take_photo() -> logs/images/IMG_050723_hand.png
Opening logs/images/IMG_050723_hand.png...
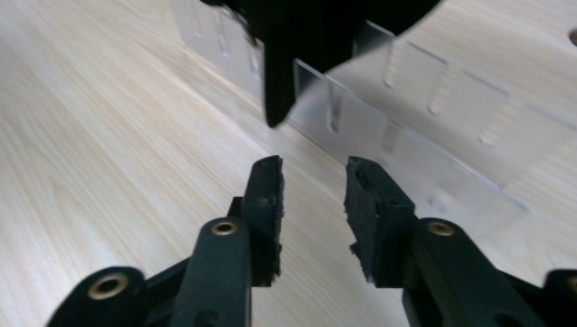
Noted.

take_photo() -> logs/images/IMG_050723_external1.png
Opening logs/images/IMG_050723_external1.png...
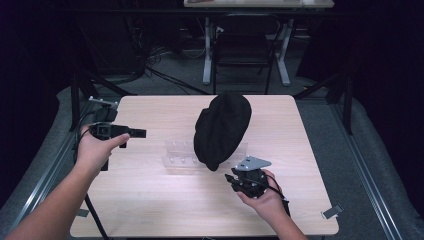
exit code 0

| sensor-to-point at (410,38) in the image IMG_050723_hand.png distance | 30.8 cm |
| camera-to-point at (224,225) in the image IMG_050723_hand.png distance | 7.4 cm |
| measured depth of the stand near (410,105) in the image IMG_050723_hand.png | 22.6 cm |
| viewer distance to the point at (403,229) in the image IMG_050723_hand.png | 7.5 cm |
